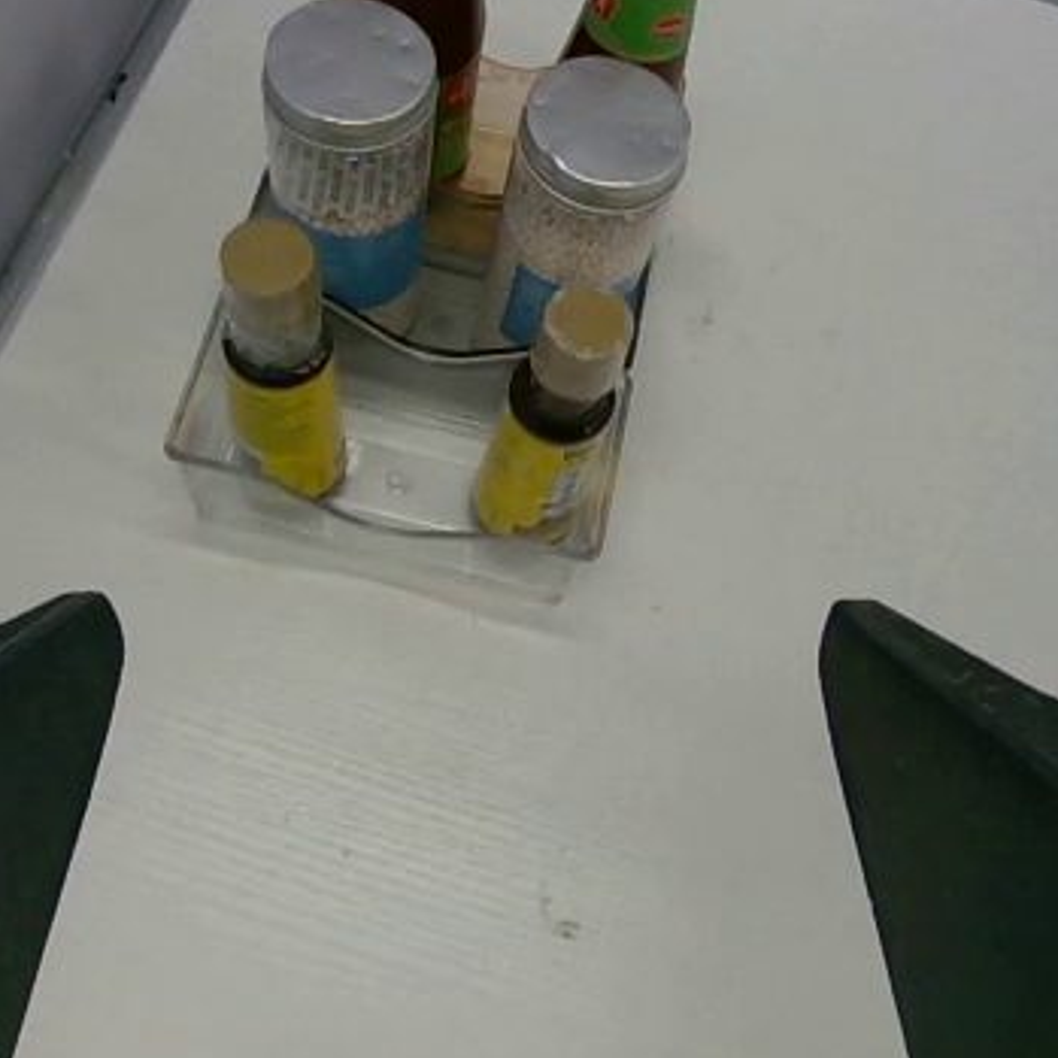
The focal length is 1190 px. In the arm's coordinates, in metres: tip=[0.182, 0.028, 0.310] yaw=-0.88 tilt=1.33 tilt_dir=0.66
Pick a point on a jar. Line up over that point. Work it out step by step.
Jar: pixel (350, 65)
Going straight down, the gripper lands at: (386, 893)
Error right in the image ≈ -0.030 m
Error up in the image ≈ 0.239 m
Image right, in the arm's axes = (cos(yaw), sin(yaw)) = (cos(-0.88), sin(-0.88)) = (0.637, -0.771)
Image up, in the arm's axes = (-sin(yaw), cos(yaw)) = (0.771, 0.637)
Move = error right × image right + error up × image up = -0.030 × (0.637, -0.771) + 0.239 × (0.771, 0.637) = (0.165, 0.175) m
Goal = tip + move = (0.182, 0.028) + (0.165, 0.175) = (0.347, 0.203) m
Distance to move = √(0.165² + 0.175²) = 0.241 m
Lined up before the move (within 0.02 m)? 0.241 ≥ 0.02, so no
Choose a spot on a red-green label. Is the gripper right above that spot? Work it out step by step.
Red-green label: pixel (638, 19)
Going straight down, the gripper lands at: (386, 893)
Error right in the image ≈ 0.069 m
Error up in the image ≈ 0.280 m
Image right, in the arm's axes = (cos(yaw), sin(yaw)) = (cos(-0.88), sin(-0.88)) = (0.637, -0.771)
Image up, in the arm's axes = (-sin(yaw), cos(yaw)) = (0.771, 0.637)
Move = error right × image right + error up × image up = 0.069 × (0.637, -0.771) + 0.280 × (0.771, 0.637) = (0.260, 0.125) m
Goal = tip + move = (0.182, 0.028) + (0.260, 0.125) = (0.442, 0.153) m
Distance to move = √(0.260² + 0.125²) = 0.288 m
Lined up (within 0.02 m)? 0.288 ≥ 0.02, so no
